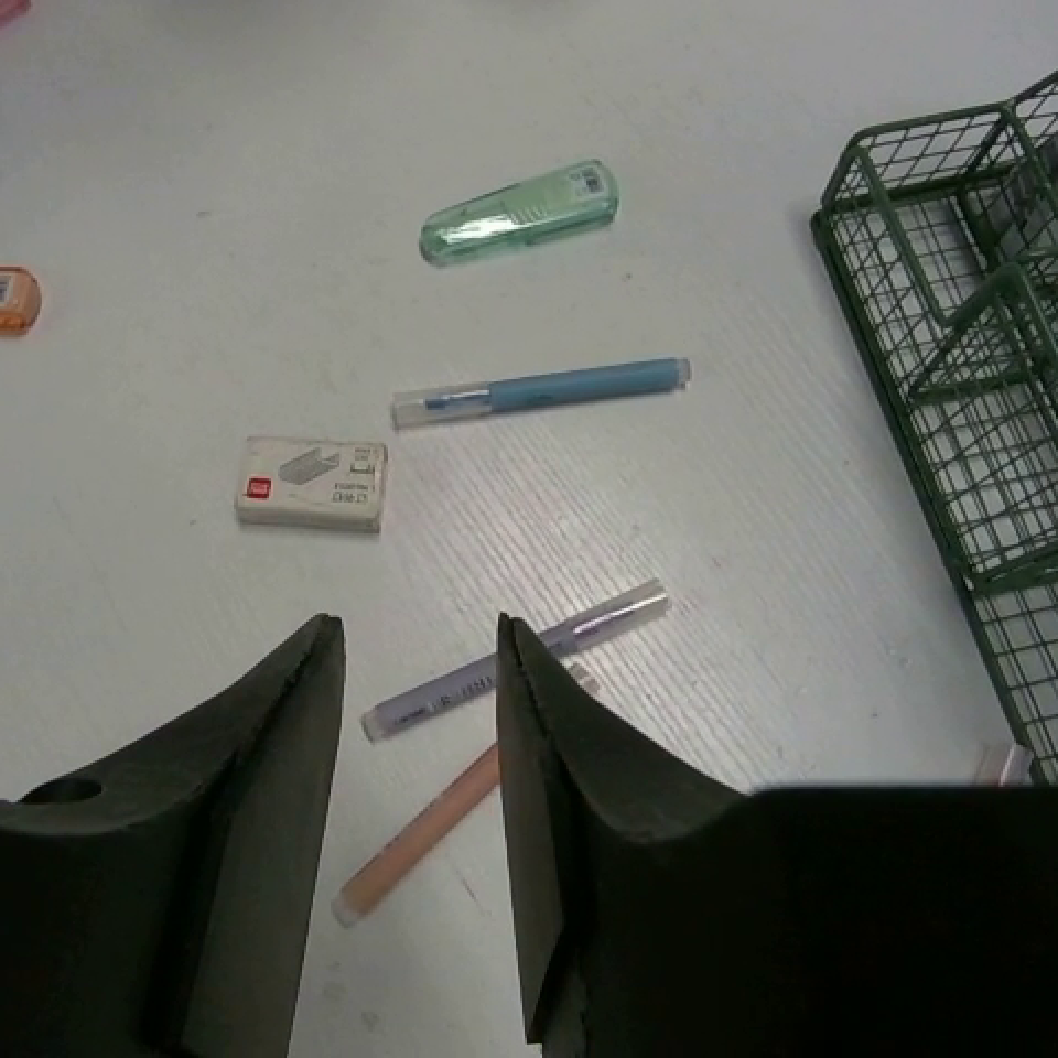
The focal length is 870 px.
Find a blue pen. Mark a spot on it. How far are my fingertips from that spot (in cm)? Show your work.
Where the fingertips would meet: at (418, 638), depth ~ 14.9 cm
Blue pen: at (646, 375), depth ~ 34.4 cm
Ahead = object depth - fingertip depth = 34.4 - 14.9 = 19.5 cm
Right of the fingertips ~ 8.3 cm
Down from the fingertips ~ -8.3 cm
Total distance = sqrt(ahead**2 + right**2 + down**2) = sqrt(19.5**2 + 8.3**2 + (-8.3)**2) = 22.8 cm
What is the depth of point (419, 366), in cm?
35.6
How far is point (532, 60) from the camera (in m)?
0.40
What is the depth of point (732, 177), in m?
0.38
